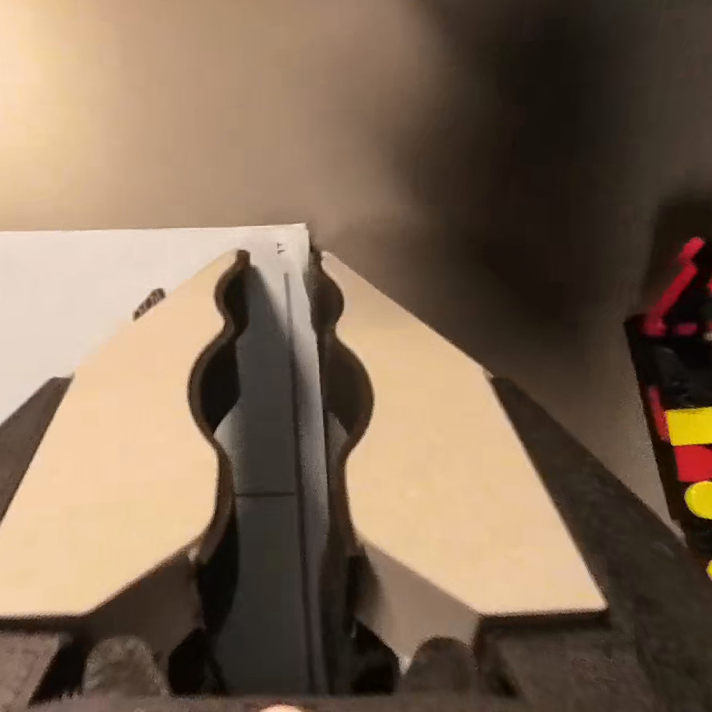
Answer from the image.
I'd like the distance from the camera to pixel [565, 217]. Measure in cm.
That's 17.2 cm.
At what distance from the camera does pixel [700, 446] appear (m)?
Approximately 0.152 m.
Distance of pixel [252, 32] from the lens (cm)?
Its depth is about 16.8 cm.
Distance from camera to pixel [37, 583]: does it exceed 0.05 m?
yes
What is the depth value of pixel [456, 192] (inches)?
That's 6.6 in.
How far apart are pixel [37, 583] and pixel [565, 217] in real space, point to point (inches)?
I get 6.0 in.
